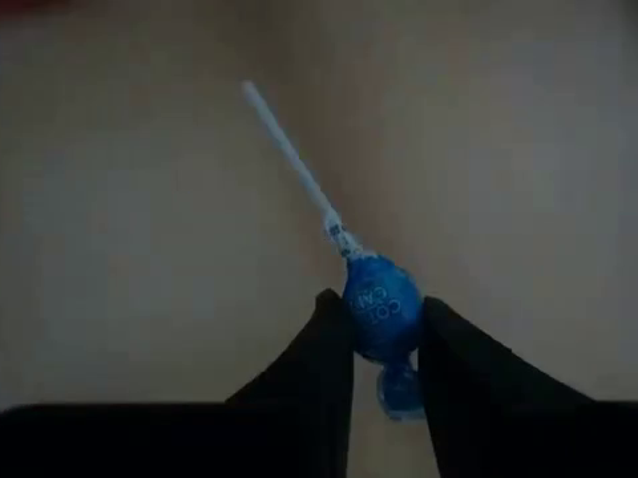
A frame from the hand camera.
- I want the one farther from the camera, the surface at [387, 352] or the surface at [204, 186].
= surface at [204, 186]
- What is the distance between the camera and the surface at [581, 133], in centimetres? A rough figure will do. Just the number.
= 23
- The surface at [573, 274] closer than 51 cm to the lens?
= yes
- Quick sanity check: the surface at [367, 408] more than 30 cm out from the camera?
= no
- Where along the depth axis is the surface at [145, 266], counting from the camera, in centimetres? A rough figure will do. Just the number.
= 17
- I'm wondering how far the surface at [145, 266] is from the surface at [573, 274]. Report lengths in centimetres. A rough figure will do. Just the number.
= 20
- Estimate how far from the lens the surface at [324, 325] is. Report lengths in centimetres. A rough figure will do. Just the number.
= 9
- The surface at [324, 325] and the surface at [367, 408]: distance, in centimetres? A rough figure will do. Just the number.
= 10
